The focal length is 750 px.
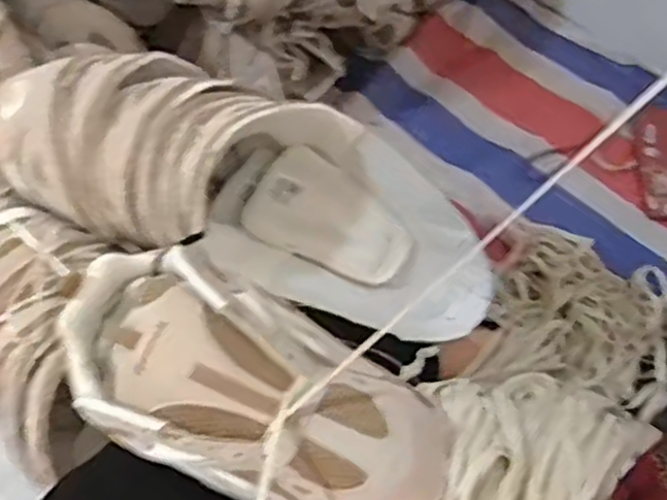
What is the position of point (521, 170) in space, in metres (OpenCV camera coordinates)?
(0.232, -0.098, 0.913)

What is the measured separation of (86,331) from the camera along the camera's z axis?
1.628 feet

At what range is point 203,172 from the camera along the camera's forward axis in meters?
0.548

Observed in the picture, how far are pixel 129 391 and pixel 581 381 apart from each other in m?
0.458

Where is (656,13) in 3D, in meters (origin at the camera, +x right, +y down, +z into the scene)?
(0.404, -0.296, 0.917)

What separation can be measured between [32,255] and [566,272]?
53.6 cm

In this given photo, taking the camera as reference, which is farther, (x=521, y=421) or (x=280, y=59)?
(x=280, y=59)

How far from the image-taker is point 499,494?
0.417 metres

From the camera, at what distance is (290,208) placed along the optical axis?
623 mm

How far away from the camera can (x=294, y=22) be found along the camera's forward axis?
0.909m

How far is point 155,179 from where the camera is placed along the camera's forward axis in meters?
0.577

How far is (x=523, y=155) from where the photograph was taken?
3.050 ft

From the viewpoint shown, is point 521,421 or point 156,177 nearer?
point 521,421

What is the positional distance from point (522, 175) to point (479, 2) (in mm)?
294

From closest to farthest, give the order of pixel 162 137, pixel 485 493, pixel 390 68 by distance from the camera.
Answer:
pixel 485 493
pixel 162 137
pixel 390 68

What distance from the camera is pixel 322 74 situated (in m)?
0.947

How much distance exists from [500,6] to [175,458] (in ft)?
2.657

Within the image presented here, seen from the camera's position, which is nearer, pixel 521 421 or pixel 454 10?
pixel 521 421

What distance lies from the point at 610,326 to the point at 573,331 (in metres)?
0.044

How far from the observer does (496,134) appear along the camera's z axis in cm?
94.8

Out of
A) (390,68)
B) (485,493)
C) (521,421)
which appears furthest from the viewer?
(390,68)

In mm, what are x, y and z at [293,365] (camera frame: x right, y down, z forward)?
(-24, 70, 455)

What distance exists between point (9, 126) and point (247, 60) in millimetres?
355
